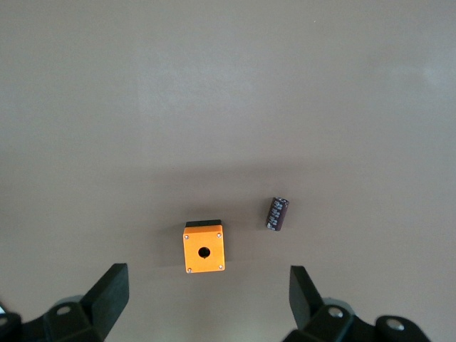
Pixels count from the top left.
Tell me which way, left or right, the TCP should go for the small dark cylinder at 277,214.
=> Right, judging by the image.
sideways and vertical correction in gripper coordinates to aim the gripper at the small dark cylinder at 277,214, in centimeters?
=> Move 10.7 cm right and 6.6 cm down.
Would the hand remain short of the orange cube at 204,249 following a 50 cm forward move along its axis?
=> No
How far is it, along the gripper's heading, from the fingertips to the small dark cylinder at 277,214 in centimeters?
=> 36.7 cm in the pointing direction.
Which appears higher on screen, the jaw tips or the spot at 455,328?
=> The jaw tips are higher in the picture.
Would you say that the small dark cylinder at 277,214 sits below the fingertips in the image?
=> No.
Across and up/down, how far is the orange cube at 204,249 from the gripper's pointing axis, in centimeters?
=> You'd move 3.4 cm left and 12.4 cm down.
